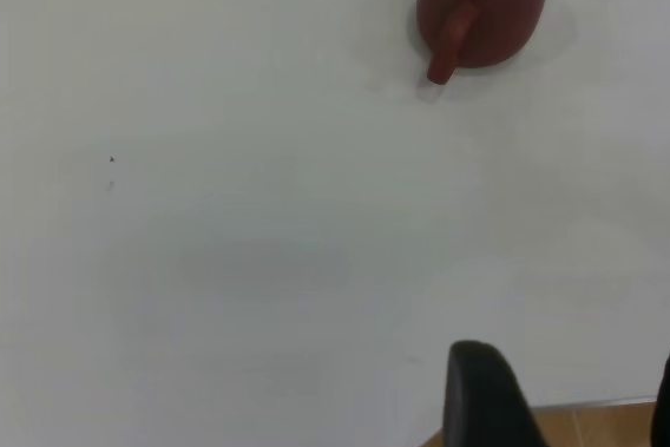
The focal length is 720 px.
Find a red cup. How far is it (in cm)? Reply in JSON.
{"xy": [487, 7], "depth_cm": 51.0}
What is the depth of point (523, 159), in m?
0.552
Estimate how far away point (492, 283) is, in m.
0.510
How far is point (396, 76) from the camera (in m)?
0.585
